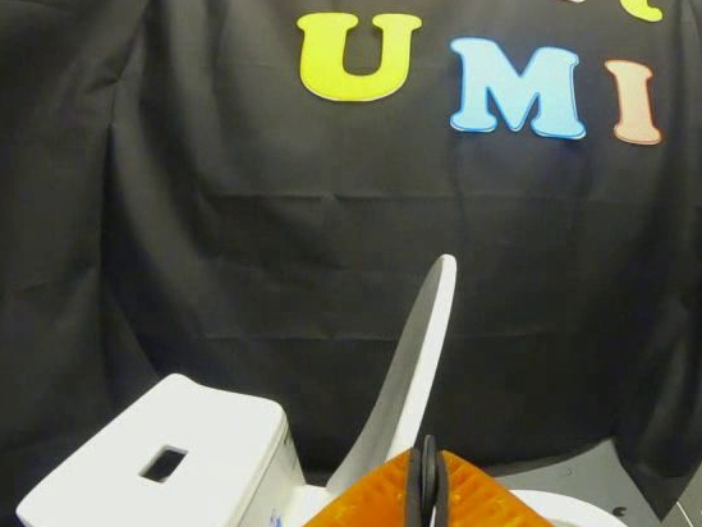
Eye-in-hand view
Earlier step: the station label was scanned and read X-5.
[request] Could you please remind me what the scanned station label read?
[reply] X-5
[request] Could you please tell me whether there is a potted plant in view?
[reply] No, there is no potted plant in view.
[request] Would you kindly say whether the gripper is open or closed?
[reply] The gripper is closed, with its fingertips together.
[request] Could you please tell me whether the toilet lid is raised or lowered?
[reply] The toilet lid is raised.
[request] between pixel x=546, y=143 and the white tank at x=168, y=498 which is further from camera
[reply] Pixel x=546, y=143.
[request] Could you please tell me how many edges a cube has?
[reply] Twelve edges
